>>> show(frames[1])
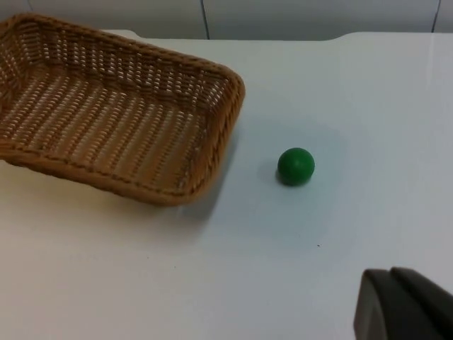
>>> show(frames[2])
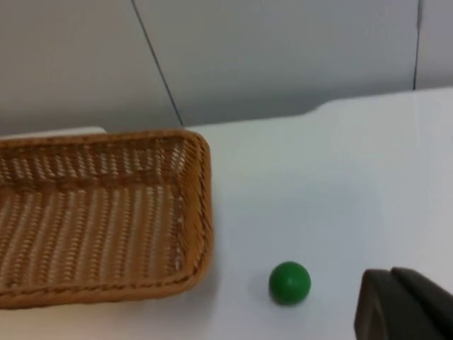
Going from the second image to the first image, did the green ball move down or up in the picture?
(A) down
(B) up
B

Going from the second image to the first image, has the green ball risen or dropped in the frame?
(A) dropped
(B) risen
B

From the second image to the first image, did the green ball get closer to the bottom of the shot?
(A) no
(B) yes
A

